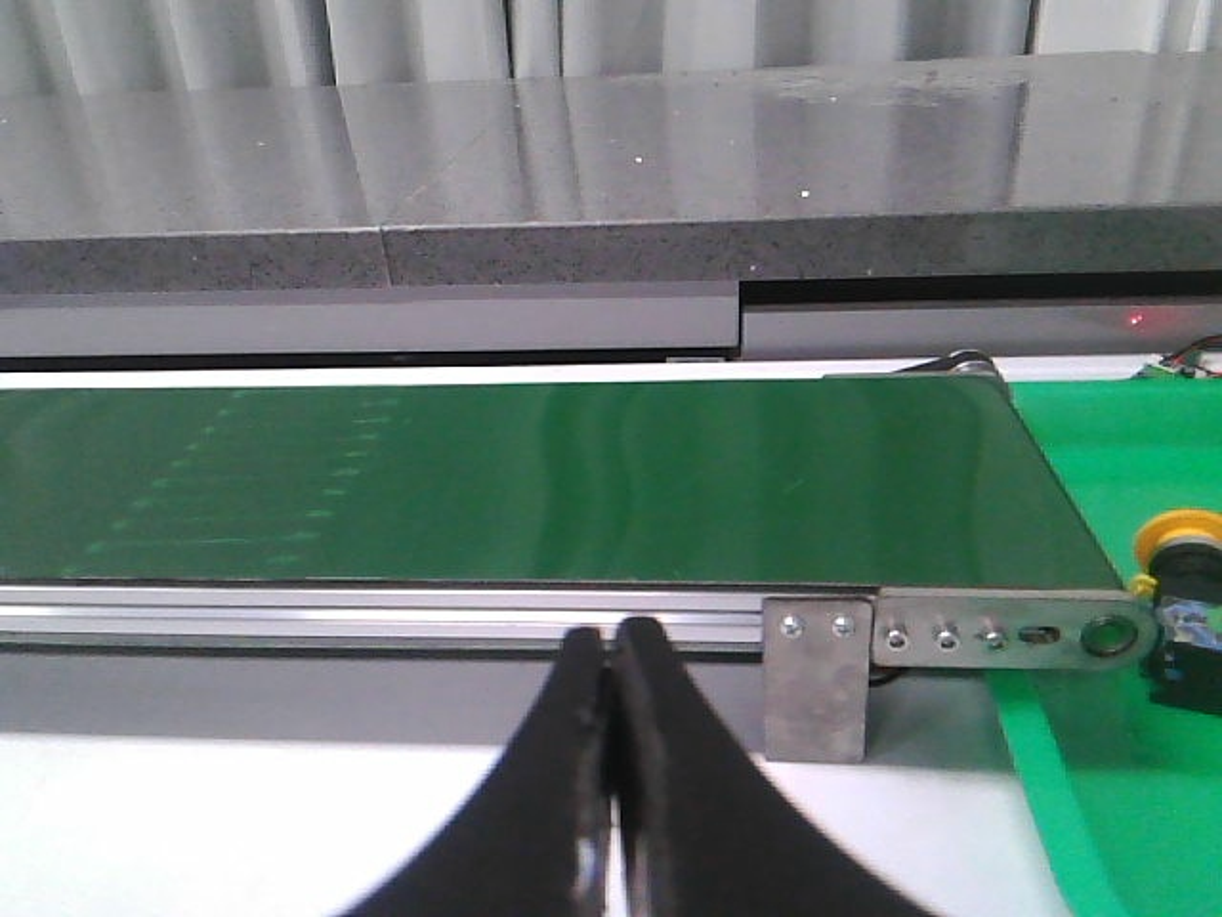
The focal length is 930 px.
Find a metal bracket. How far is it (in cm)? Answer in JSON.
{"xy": [821, 673], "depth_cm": 29.9}
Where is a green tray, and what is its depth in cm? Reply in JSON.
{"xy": [1117, 805], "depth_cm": 29.0}
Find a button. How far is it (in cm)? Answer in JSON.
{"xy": [1179, 579], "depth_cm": 33.7}
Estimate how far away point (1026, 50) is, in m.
0.97
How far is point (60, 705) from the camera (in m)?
0.36
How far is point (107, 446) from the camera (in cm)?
40.2
